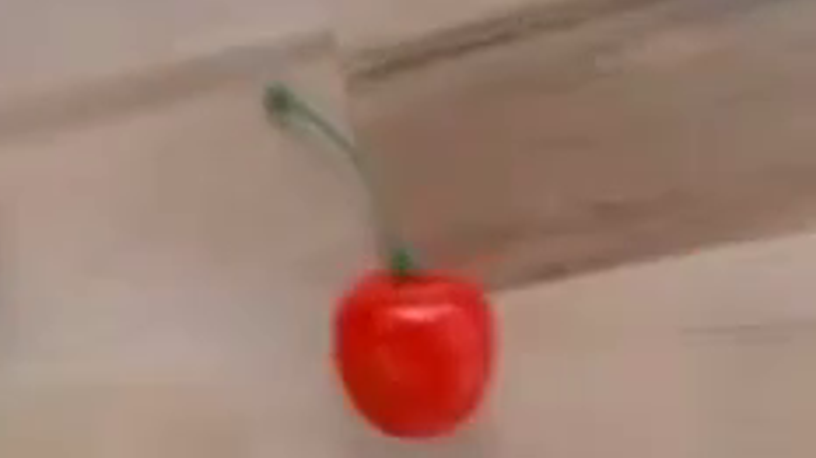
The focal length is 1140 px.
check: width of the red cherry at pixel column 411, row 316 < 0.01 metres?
nope
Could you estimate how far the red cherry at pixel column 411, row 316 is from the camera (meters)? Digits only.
0.158
